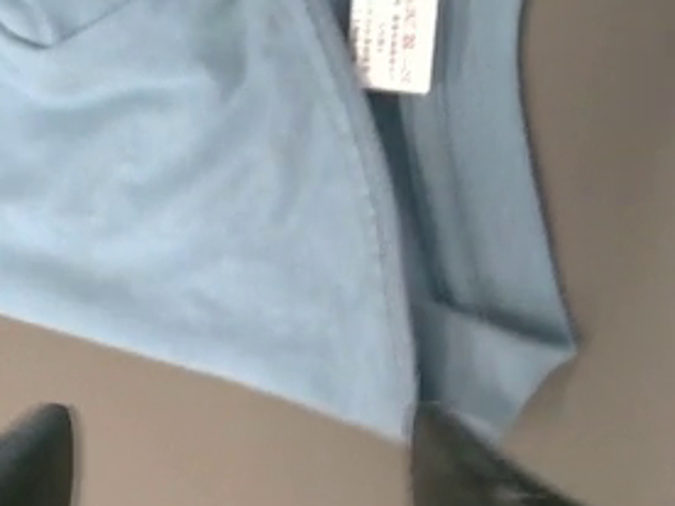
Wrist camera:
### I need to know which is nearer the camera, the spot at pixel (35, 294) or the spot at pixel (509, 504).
the spot at pixel (509, 504)

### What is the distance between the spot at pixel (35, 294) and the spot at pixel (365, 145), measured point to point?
0.13 m

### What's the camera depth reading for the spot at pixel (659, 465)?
0.24 m

